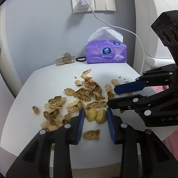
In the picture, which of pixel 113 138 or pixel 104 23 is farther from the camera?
pixel 104 23

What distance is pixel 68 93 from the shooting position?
16.6 cm

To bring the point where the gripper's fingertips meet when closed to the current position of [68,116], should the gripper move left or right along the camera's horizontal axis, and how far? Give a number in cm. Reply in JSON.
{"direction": "left", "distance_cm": 4.4}

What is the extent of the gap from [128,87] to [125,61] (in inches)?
6.31

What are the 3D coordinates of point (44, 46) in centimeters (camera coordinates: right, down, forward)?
(-18.7, -17.6, 28.3)

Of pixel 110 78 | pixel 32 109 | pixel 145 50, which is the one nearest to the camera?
pixel 32 109

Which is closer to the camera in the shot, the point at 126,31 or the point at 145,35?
the point at 145,35

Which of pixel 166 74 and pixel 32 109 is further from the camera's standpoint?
pixel 32 109

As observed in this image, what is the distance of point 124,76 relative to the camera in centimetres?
20.0

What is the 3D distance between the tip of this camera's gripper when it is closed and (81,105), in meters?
0.026

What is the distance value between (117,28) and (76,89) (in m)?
0.308

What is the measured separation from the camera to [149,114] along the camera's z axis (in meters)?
0.057

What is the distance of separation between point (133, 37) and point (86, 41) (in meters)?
0.216

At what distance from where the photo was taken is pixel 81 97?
0.518 feet

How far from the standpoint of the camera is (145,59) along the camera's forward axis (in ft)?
0.789

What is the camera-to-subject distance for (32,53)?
0.930 feet

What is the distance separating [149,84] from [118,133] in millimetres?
100

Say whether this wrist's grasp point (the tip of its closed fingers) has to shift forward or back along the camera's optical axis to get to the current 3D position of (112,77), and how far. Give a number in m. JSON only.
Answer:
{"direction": "forward", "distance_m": 0.071}

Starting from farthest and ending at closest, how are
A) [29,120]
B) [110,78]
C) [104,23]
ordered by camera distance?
[104,23], [110,78], [29,120]

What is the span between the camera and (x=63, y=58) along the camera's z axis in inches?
11.56

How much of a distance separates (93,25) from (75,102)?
0.986ft

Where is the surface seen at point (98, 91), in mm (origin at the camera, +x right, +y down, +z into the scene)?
(17, 4, 159)

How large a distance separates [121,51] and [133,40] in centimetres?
16.6

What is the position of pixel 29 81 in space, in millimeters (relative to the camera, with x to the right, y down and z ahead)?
(-220, -27, 254)

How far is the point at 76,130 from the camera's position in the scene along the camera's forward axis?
0.075 meters

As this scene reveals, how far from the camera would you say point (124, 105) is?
0.098 m

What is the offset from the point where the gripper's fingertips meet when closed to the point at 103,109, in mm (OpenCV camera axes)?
(13, -2, 4)
